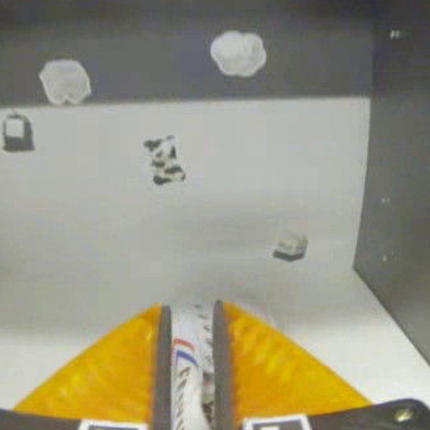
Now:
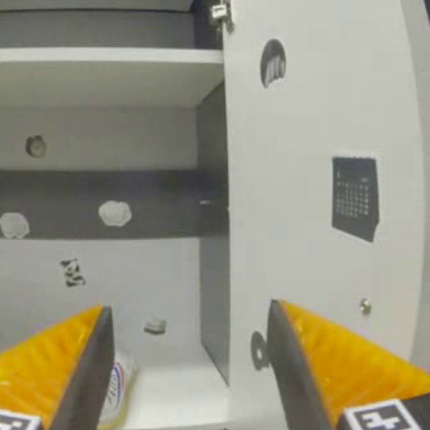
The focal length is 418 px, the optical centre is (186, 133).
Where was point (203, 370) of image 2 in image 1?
[366, 319]
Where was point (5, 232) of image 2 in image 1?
[52, 96]
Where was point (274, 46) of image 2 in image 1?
out of view
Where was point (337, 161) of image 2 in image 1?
out of view
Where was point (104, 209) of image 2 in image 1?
[219, 46]
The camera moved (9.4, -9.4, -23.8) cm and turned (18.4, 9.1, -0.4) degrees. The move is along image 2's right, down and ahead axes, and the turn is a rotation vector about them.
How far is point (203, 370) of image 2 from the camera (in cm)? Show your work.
In image 1: (366, 319)
Lens distortion: too large to triangulate
Depth: about 49.6 cm
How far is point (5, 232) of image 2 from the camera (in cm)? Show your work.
In image 1: (52, 96)
Lens distortion: too large to triangulate
Depth: about 57.4 cm
